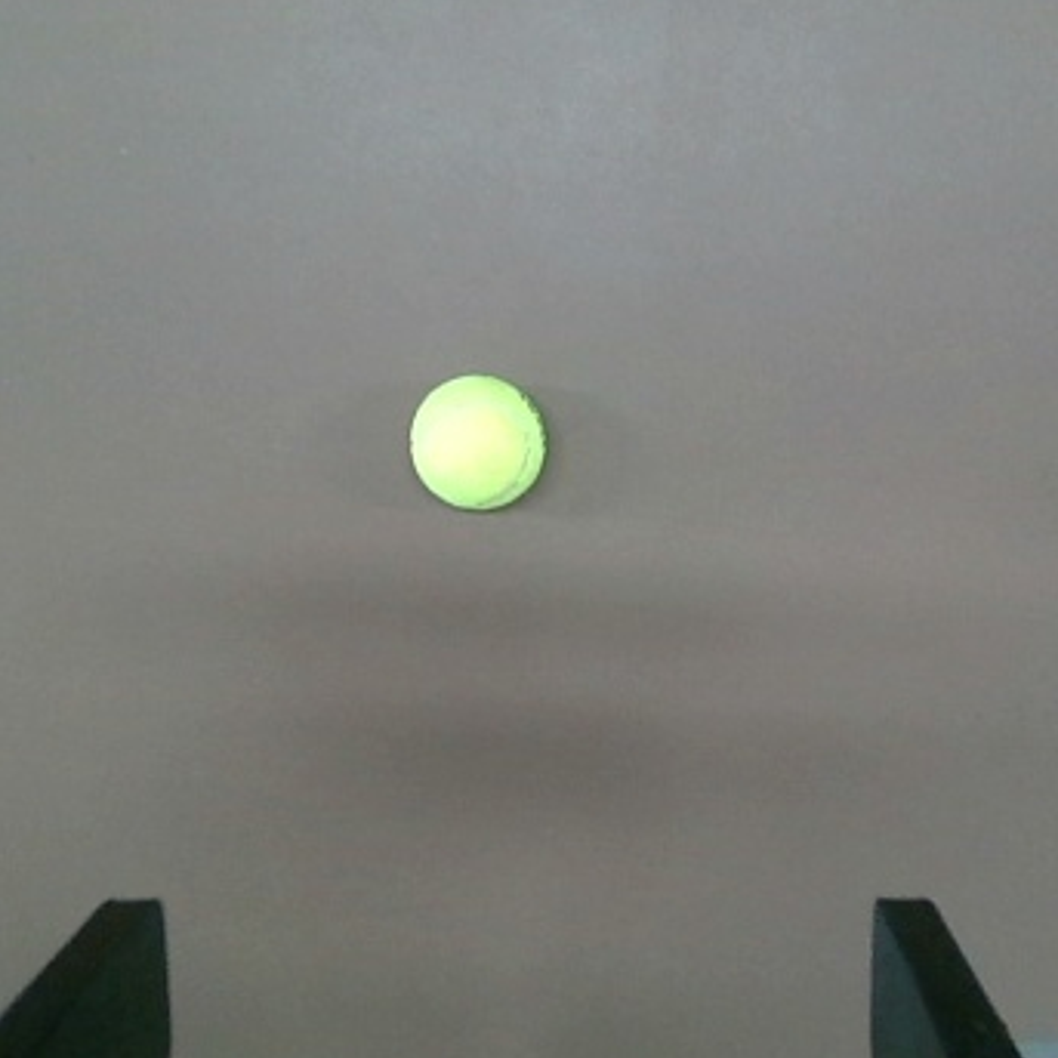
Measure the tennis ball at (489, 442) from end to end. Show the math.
Real span ≈ 6.7 cm
Edges: (408, 442), (547, 442)
Span in pixels = 547 - 408 = 139 px
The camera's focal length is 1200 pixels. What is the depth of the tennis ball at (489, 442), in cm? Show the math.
Distance = focal length × real span / span in pixels = 1200 × 6.7 / 139 = 57.8 cm
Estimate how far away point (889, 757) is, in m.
0.643
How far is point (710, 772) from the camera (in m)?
0.644
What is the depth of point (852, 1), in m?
0.583
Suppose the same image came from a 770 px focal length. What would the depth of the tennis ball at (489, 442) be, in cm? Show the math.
Distance = focal length × real span / span in pixels = 770 × 6.7 / 139 = 37.1 cm
